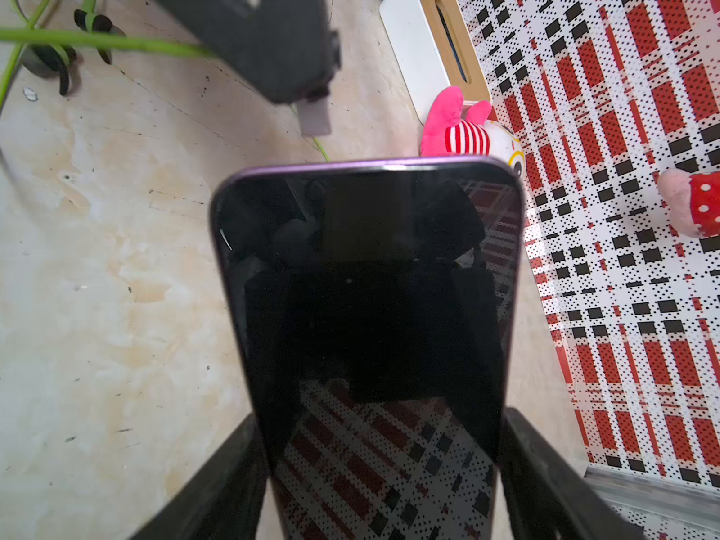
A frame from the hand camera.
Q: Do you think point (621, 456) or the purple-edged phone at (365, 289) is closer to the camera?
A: The purple-edged phone at (365, 289)
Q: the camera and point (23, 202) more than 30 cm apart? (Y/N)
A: N
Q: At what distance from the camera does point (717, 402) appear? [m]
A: Roughly 0.419 m
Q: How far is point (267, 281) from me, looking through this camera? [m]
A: Roughly 0.081 m
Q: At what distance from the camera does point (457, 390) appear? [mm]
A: Roughly 84 mm
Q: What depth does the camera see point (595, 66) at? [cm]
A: Roughly 46.7 cm
